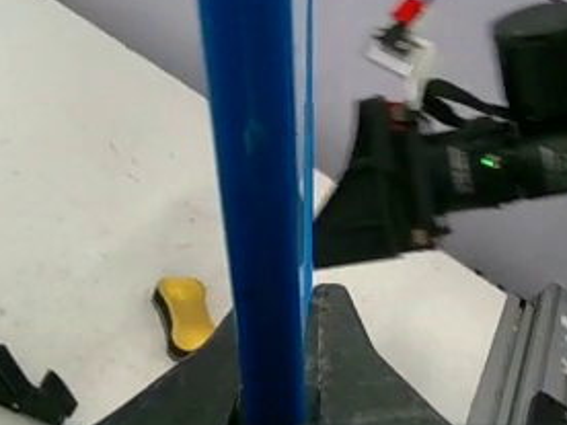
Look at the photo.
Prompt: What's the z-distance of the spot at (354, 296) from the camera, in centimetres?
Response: About 74.8 cm from the camera.

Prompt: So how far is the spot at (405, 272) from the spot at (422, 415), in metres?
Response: ~0.737 m

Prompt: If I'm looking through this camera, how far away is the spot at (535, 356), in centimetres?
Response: Around 79.7 cm.

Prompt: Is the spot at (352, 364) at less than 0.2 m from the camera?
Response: yes

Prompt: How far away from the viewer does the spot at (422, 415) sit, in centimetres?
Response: 8.4 cm, roughly.

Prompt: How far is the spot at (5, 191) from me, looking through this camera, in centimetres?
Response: Roughly 66.6 cm.

